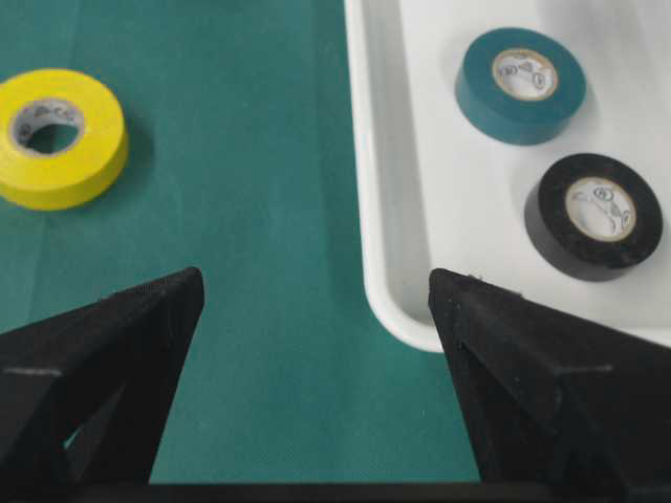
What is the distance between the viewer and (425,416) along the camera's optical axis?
11.89 inches

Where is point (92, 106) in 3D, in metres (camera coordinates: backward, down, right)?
(-0.333, -0.075, -0.117)

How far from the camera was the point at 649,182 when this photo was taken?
0.380 meters

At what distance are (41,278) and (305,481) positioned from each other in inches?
5.90

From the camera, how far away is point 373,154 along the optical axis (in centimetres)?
31.6

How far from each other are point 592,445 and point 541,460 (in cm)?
3.9

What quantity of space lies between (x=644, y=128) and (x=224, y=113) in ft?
0.796

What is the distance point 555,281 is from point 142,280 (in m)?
0.203

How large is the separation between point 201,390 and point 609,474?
238 mm

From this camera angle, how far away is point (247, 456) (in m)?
0.286

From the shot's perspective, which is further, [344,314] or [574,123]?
[574,123]

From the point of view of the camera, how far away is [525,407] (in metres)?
0.099

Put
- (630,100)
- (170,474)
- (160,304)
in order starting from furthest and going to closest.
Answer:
(630,100) > (170,474) > (160,304)

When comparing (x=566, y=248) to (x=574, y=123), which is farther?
(x=574, y=123)

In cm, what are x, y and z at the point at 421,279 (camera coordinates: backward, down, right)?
(-33.7, 1.0, 4.5)

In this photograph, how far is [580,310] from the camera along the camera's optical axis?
33.9 cm

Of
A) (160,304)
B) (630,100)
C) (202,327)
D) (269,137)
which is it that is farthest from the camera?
(630,100)

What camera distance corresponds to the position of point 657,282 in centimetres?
35.2

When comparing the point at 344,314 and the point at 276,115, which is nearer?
the point at 344,314

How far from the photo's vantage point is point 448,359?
14.2cm

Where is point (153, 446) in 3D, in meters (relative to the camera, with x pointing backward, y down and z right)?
(-0.126, 0.035, -0.033)

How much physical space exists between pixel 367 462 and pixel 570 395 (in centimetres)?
21.9

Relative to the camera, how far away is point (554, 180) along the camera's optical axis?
0.350 metres
